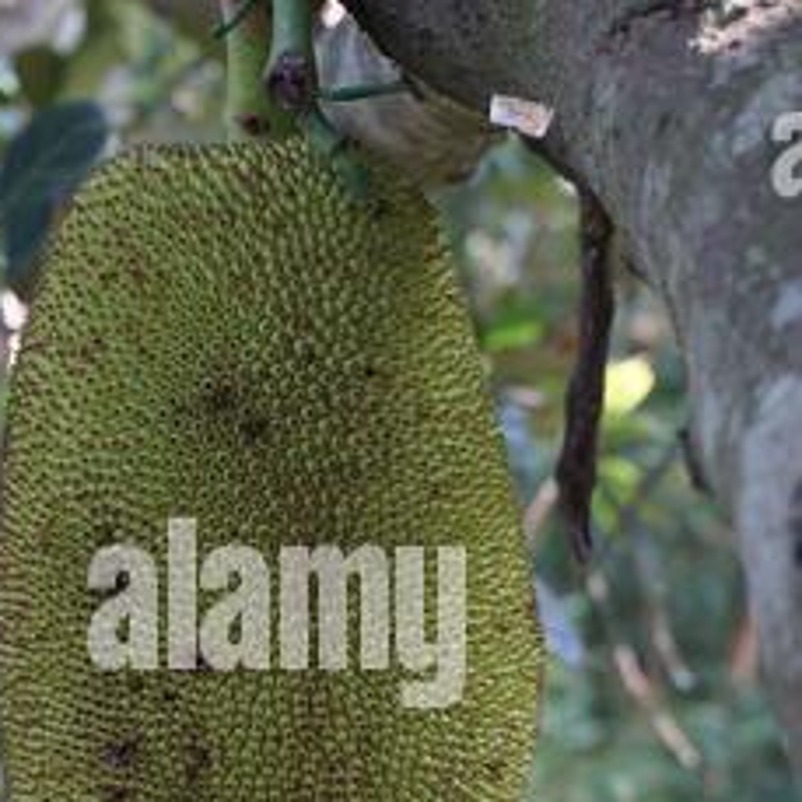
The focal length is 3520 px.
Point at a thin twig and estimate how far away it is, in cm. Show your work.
Location: (590, 376)
Edge pixels: (576, 555), (600, 204)
Size in pixels = sqrt((600 - 576)^2 + (555 - 204)^2) = 352 px
Actual size ≈ 15.2 cm
Depth = focal length * actual size / size in pixels = 3520 * 15.2 / 352 = 152.0 cm
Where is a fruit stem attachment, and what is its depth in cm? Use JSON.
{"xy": [250, 75], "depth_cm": 147.2}
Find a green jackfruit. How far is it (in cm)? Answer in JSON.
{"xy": [271, 782], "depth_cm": 140.1}
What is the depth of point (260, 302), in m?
1.415
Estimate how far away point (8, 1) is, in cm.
262.8
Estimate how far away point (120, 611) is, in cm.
141.3
